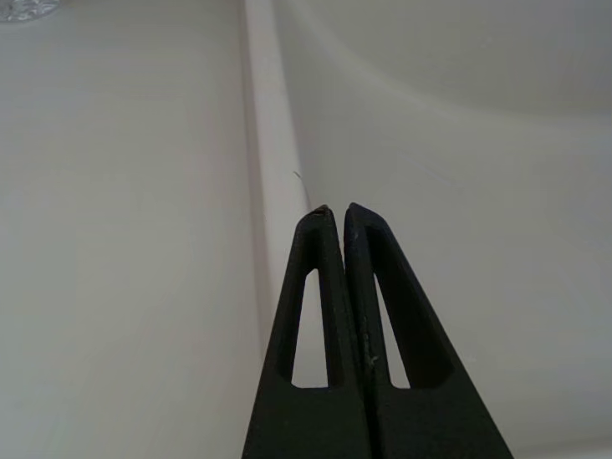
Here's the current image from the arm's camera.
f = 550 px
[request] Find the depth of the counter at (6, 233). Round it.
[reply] 26 cm
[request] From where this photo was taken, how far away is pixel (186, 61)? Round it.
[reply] 36 cm
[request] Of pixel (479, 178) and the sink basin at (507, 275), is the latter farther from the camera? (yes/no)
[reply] no
